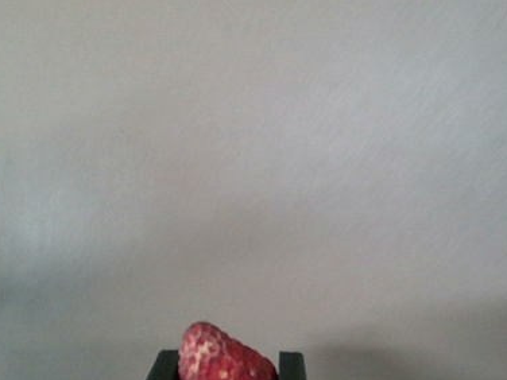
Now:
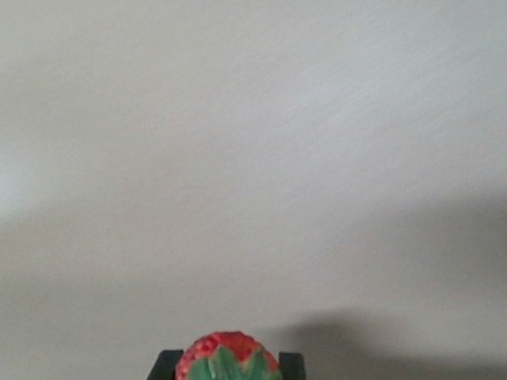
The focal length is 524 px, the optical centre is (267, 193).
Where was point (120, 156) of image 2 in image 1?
out of view
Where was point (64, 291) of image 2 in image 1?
[266, 114]
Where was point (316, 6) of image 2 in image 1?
out of view
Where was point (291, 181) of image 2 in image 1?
out of view
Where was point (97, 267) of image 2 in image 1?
[310, 81]
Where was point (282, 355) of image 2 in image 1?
on the gripper
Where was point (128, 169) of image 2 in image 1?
out of view
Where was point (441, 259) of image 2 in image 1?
out of view
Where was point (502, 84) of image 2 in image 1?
out of view
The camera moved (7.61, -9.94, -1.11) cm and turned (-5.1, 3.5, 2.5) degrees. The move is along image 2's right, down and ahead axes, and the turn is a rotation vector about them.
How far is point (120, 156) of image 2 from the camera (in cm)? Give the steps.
Match in image 1: out of view, so can't triangulate
Depth ≈ 21.6 cm
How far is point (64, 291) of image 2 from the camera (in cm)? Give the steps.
Match in image 1: (266, 114)
Lens distortion: small
Without the rotation = (266, 114) rotated by (5.1, -3.5, -2.5) degrees = (229, 66)
Disparity in y = 66 − 291 = -225 px
Pixels from centre = 66 − 193 = -127 px
Depth = (focal length × move down − pixels from centre × move ahead) / disparity = (524 × (-9.94) − (-127) × (-1.11)) / (-225) = (-5208.56 − 140.97) / (-225) = -5349.53 / (-225) = 23.8 cm
